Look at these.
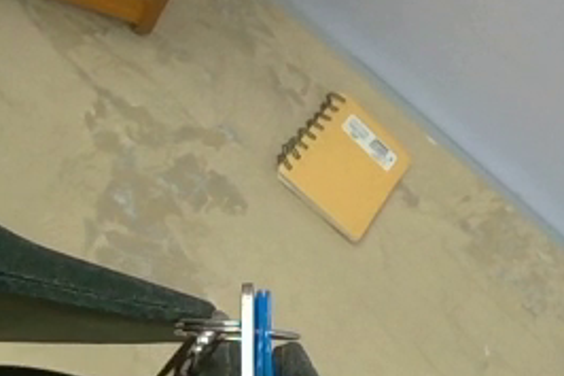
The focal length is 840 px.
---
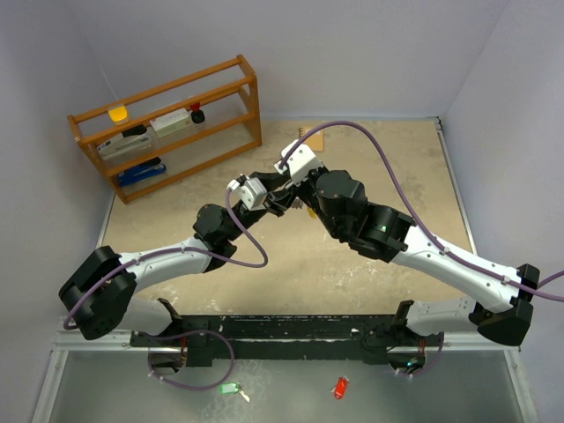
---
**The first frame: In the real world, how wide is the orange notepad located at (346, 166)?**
Around 84 millimeters.

